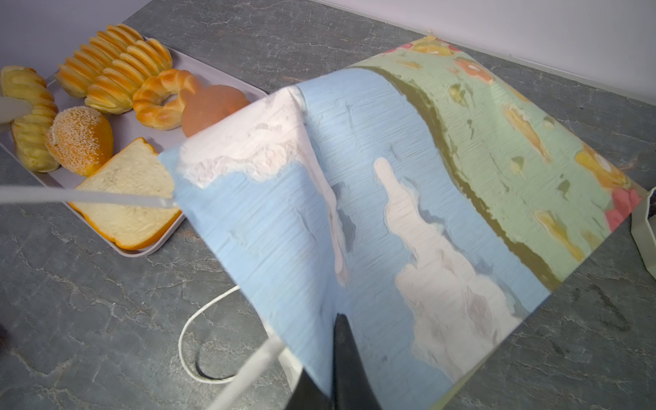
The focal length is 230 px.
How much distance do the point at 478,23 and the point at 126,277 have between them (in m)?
0.60

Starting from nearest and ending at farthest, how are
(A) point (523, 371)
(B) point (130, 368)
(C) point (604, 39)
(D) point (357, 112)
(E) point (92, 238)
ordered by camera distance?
1. (D) point (357, 112)
2. (A) point (523, 371)
3. (B) point (130, 368)
4. (E) point (92, 238)
5. (C) point (604, 39)

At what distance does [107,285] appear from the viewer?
267mm

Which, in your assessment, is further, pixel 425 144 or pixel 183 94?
pixel 183 94

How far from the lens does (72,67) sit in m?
0.36

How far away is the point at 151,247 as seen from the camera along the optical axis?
10.71 inches

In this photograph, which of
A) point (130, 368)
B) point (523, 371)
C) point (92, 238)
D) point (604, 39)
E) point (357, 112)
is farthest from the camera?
point (604, 39)

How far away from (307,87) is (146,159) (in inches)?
11.75

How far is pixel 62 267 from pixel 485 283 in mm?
439

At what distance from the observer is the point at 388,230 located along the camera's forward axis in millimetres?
125

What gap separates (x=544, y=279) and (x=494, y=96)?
116 mm

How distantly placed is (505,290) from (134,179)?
393 millimetres

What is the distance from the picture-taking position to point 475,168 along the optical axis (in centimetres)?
14.3

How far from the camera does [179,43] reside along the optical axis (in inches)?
17.30

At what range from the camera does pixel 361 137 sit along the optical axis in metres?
0.13

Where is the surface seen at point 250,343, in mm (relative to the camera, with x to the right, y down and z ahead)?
(-82, 140, 234)

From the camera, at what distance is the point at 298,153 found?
3.98 inches

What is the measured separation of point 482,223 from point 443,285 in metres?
0.04

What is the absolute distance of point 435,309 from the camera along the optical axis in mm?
111

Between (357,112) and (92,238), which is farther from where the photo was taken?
(92,238)

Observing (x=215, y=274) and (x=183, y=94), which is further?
(x=183, y=94)

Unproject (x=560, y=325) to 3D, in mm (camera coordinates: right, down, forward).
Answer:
(222, 117, 224)

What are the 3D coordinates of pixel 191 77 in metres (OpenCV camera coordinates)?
(-0.216, -0.172, 0.356)
